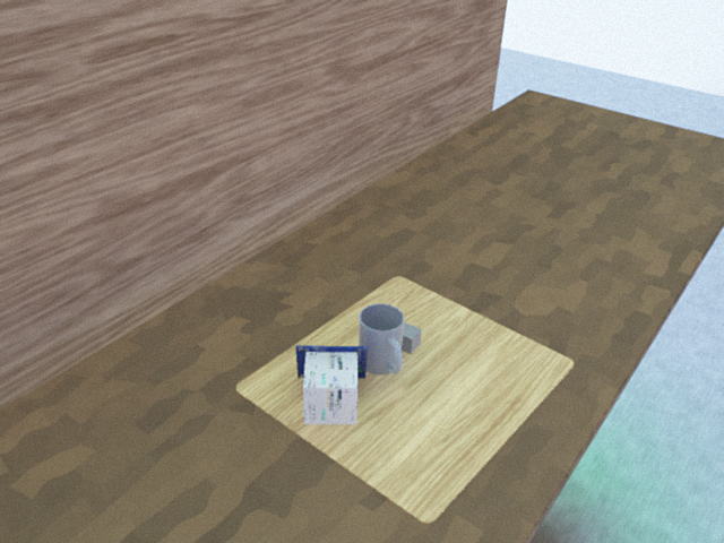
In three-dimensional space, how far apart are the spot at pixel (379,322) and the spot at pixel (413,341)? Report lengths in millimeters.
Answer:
63 mm
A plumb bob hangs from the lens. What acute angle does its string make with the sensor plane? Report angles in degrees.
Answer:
34 deg
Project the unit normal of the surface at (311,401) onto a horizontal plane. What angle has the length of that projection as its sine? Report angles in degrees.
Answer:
90 deg
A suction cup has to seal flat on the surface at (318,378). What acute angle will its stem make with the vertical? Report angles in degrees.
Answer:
0 deg
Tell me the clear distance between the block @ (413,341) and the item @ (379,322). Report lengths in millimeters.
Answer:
9 mm
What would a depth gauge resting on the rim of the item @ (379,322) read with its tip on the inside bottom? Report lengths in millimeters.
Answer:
89 mm
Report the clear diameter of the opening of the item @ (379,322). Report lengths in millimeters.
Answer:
66 mm
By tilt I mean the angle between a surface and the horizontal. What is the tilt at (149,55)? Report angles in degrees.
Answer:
90 deg
